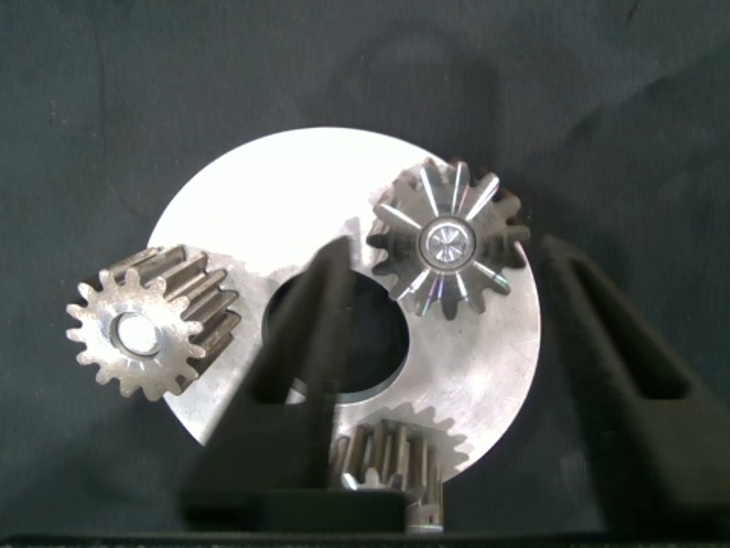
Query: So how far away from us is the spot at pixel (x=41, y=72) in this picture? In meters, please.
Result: 0.163 meters.
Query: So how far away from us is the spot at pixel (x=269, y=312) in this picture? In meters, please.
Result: 0.175 meters.
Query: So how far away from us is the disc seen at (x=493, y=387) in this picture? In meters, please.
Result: 0.169 meters.
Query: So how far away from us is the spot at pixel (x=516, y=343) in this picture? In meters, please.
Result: 0.163 meters.
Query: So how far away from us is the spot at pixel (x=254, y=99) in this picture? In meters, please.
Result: 0.156 meters.
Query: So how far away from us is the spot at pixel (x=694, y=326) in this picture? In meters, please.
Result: 0.158 meters.
